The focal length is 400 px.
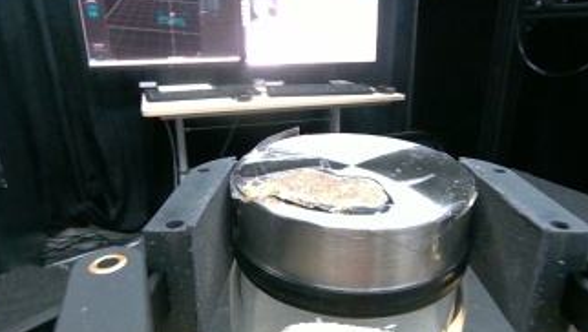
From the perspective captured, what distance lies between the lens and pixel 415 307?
0.246 ft

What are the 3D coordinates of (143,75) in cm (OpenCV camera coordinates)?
(-70.7, -42.6, 188.5)

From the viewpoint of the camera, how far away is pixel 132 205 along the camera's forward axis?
2.032 meters

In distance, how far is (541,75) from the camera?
4.095ft

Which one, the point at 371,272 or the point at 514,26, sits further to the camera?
the point at 514,26

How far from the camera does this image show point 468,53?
130.5cm

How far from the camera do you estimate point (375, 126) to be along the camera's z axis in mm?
2227

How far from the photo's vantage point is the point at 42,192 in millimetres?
1903

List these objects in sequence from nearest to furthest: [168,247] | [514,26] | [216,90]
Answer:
[168,247] → [514,26] → [216,90]

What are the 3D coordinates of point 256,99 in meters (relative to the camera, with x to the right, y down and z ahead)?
(-0.155, -0.279, 1.667)

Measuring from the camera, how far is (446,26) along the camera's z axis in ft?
4.124

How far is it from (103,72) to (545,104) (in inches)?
70.22

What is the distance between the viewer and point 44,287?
0.256 metres

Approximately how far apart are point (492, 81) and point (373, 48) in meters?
0.797

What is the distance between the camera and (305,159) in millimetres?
96

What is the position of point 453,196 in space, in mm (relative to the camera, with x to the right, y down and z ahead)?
(33, 6, 81)

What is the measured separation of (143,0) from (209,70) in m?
0.407

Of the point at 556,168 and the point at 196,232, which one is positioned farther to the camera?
the point at 556,168

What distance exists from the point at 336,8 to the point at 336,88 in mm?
414

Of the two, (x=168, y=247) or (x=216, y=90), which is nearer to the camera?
(x=168, y=247)

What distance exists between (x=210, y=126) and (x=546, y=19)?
146.1 cm

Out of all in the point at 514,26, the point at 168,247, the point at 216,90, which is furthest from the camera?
the point at 216,90

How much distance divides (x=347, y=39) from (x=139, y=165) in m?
1.219
